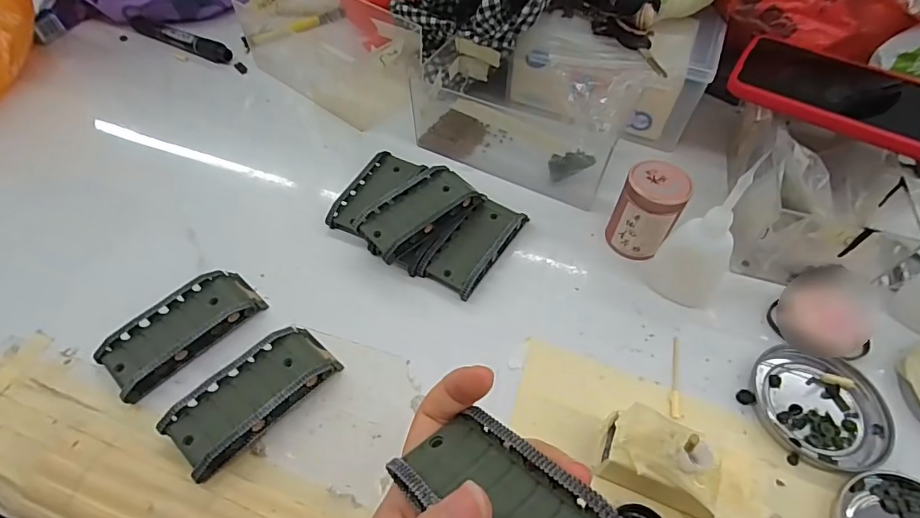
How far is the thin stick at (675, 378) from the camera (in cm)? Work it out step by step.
Opposite edges: (673, 338), (676, 419)
Physical span parallel to the image plane ≈ 5.3 cm
Apparent span = √((676 − 673)² + (419 − 338)²) = 81 px
Focal length ≈ 480 px
Distance from the camera = focal length × physical span / apparent span = 480 × 5.3 / 81 = 31.4 cm
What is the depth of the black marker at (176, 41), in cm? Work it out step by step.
Opposite edges: (129, 23), (232, 58)
Physical span parallel to the image plane ≈ 12.4 cm
Apparent span = √((232 − 129)² + (58 − 23)²) = 109 px
Distance from the camera = focal length × physical span / apparent span = 480 × 12.4 / 109 = 54.6 cm
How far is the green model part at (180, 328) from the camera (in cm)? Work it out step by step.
Opposite edges: (112, 377), (245, 281)
Physical span parallel to the image plane ≈ 11.0 cm
Apparent span = √((245 − 112)² + (377 − 281)²) = 164 px
Distance from the camera = focal length × physical span / apparent span = 480 × 11.0 / 164 = 32.2 cm
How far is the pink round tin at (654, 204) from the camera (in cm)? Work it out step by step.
Opposite edges: (670, 163), (624, 257)
Physical span parallel to the image plane ≈ 7.9 cm
Apparent span = √((670 − 624)² + (257 − 163)²) = 105 px
Distance from the camera = focal length × physical span / apparent span = 480 × 7.9 / 105 = 36.1 cm
